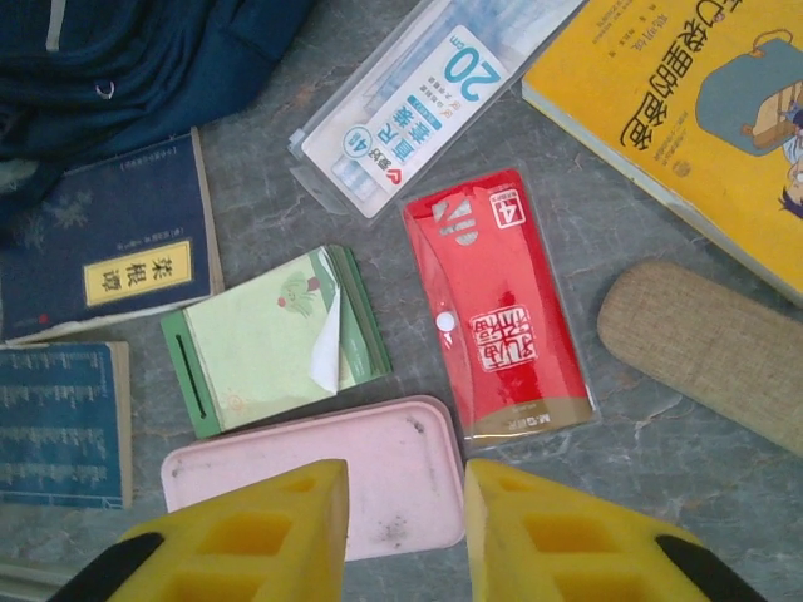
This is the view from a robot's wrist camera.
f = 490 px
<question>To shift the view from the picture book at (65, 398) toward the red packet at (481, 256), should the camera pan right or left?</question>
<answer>right</answer>
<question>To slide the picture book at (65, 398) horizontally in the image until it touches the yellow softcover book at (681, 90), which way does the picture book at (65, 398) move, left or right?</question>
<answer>right</answer>
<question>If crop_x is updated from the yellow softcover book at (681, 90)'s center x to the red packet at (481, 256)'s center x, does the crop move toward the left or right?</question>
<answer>left</answer>
